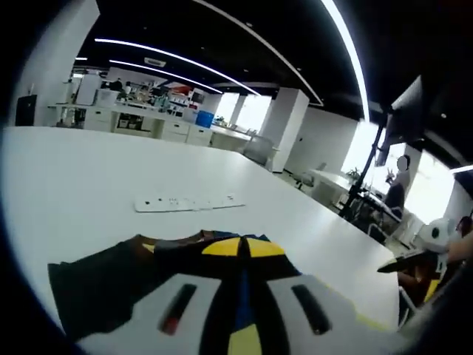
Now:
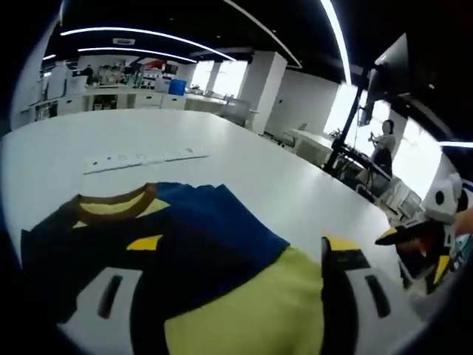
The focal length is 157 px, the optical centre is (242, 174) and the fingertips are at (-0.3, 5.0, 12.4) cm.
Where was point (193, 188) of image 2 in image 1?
[241, 237]
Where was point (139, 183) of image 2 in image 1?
[194, 229]
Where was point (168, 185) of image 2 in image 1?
[222, 234]
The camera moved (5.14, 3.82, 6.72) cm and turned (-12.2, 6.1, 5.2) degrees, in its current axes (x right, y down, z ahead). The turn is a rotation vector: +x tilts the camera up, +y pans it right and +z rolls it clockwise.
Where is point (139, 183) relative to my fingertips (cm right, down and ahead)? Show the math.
Match in image 1: (194, 229)
Lens distortion: too large to triangulate
Estimated depth ≈ 21.0 cm
Right of the camera ≈ -16.5 cm
Down from the camera ≈ 1.4 cm
From the fingertips = (right, down, depth) - fingertips = (-16.5, 1.4, 21.0) - (-0.3, 5.0, 12.4) = (-16.2, -3.6, 8.6) cm
Would the fingertips close on that exact spot? no
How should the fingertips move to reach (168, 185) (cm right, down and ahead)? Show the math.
Match in image 1: (222, 234)
Lens distortion: too large to triangulate
Estimated depth ≈ 22.2 cm
Right of the camera ≈ -11.4 cm
Down from the camera ≈ 1.7 cm
From the fingertips = (right, down, depth) - fingertips = (-11.4, 1.7, 22.2) - (-0.3, 5.0, 12.4) = (-11.1, -3.3, 9.8) cm
Would the fingertips close on that exact spot? no
